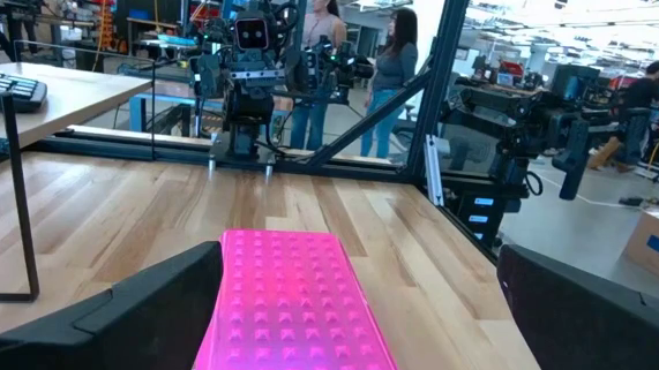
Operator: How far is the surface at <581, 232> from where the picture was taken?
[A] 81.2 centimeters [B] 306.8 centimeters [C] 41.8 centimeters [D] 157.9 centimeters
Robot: B
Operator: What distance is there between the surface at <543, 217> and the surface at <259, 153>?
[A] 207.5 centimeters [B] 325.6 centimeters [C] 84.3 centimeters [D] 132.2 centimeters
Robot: B
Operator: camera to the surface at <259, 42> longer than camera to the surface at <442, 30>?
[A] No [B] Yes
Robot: A
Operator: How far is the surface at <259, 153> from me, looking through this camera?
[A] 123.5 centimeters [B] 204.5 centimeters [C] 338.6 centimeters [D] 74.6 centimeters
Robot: D
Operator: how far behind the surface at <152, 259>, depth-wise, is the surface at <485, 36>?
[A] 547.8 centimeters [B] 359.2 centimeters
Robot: B
